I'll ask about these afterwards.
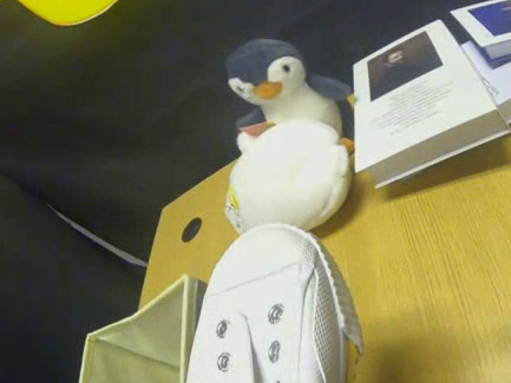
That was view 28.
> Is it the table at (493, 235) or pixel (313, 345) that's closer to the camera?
Pixel (313, 345).
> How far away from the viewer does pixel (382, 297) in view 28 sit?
36.2 cm.
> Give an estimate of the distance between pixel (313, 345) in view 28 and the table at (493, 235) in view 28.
27.9 cm.
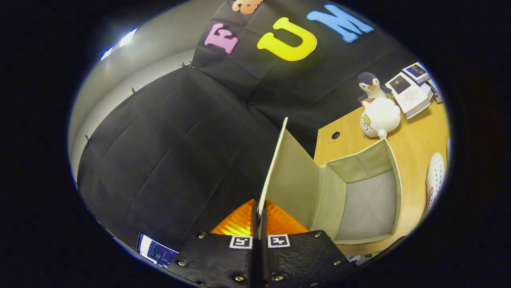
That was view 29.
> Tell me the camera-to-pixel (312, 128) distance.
93.5 cm.
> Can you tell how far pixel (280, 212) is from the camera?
10.9 cm.
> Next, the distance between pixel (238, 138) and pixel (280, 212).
77.1 cm.
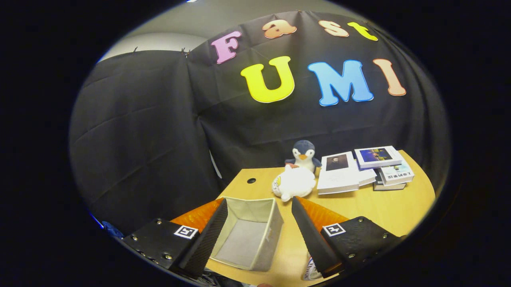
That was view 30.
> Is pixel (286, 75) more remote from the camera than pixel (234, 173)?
No.
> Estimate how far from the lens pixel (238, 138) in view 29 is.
85.0 cm.
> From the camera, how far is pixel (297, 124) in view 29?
98.3 cm.
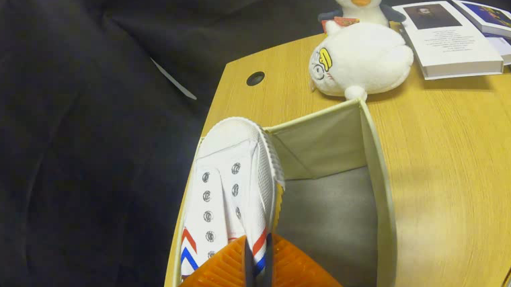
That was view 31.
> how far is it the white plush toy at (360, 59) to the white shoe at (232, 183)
30.6 cm.
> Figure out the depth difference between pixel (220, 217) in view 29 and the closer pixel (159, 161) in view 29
8.2 cm.
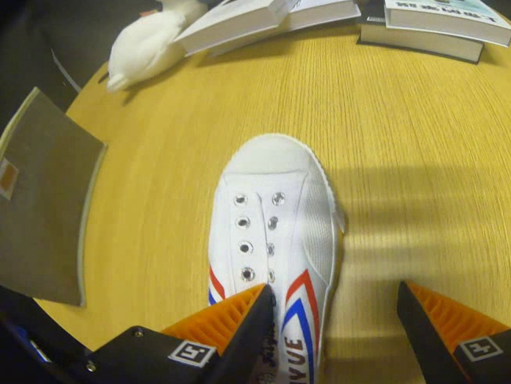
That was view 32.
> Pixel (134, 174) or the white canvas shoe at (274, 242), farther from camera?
Pixel (134, 174).
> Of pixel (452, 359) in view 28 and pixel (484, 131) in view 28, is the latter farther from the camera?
Yes.
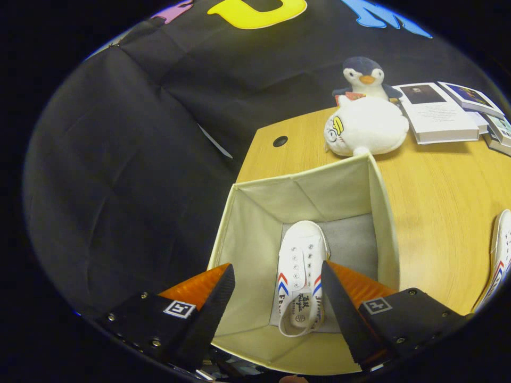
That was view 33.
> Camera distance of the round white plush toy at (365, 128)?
27.4 cm.
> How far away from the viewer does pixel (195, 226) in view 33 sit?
85.6 cm.
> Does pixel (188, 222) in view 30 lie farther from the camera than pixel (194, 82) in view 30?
No.
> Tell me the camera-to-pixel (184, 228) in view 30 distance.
6.6 cm.
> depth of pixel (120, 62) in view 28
72.5 cm.
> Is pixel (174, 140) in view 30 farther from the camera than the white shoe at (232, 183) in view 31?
Yes.
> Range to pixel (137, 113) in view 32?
38.8 cm.
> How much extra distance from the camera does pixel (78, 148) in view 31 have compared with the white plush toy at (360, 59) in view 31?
27.2 cm.
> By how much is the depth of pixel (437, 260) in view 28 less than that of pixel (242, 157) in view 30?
66.5 cm.
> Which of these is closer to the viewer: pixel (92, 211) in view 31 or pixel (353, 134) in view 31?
Pixel (353, 134) in view 31.
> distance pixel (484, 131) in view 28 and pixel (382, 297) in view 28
21.9 cm.
